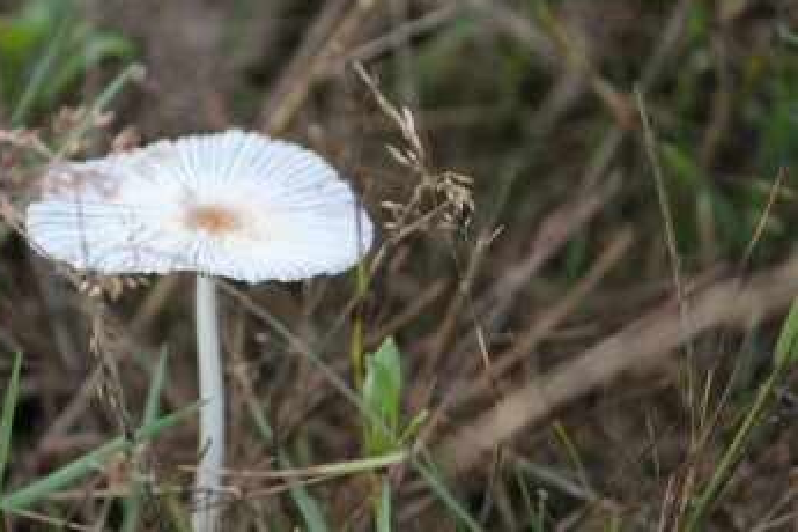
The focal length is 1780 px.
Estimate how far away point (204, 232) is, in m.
0.177
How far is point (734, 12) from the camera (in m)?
0.232
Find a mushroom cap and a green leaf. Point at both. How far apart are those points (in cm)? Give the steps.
Mushroom cap: at (202, 213), depth ≈ 18.0 cm
Green leaf: at (382, 394), depth ≈ 16.7 cm
Offset in the image plane ≈ 2.4 cm
Depth offset = 18.0 - 16.7 = 1.3 cm
Straight-line distance = √(offset in the image plane² + depth offset²) = √(2.4² + 1.3²) = 2.7 cm
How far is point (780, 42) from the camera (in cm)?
22.7
